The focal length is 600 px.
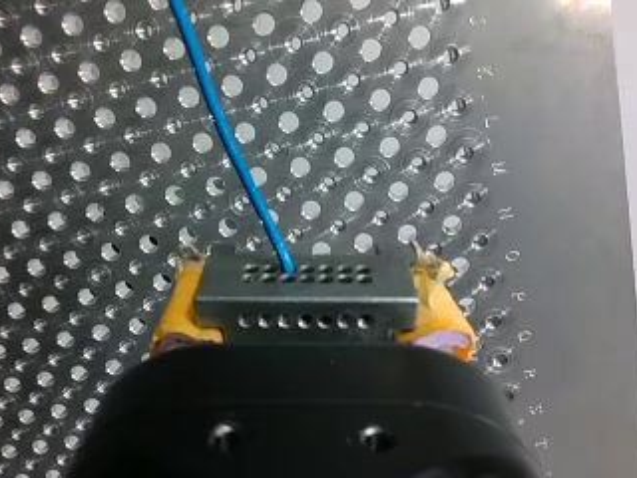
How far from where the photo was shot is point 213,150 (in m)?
0.270

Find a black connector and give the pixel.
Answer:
(299, 297)

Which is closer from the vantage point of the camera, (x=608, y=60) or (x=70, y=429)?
(x=608, y=60)

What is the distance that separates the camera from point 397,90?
25.4cm

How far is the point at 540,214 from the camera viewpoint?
0.871 feet

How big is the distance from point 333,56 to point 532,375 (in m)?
0.175

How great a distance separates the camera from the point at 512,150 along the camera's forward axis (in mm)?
258

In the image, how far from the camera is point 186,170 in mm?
273

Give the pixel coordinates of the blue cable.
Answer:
(223, 124)

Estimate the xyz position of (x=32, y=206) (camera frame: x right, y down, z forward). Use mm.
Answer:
(-136, -16, 285)

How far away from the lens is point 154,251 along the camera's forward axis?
28.7 cm

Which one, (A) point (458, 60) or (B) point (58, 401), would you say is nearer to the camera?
(A) point (458, 60)

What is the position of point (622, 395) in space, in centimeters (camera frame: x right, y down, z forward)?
(14.5, 7.5, 28.8)

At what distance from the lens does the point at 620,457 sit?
0.987 ft

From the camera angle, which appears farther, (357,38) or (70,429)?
(70,429)

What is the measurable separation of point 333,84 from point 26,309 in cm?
19.0

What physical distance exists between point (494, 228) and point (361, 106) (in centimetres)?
8.0

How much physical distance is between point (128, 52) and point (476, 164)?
0.517 feet

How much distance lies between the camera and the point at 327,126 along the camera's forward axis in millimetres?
261
